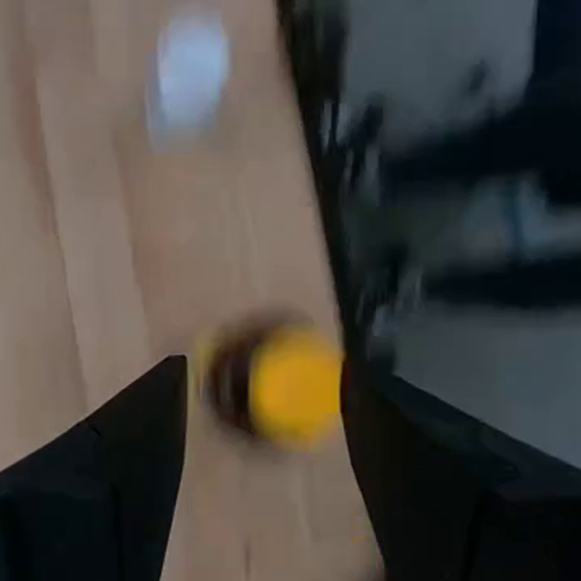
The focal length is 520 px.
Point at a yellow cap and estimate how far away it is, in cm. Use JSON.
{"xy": [297, 360], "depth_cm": 24.7}
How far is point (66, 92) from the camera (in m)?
0.363
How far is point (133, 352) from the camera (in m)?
0.358
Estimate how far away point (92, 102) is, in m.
0.368
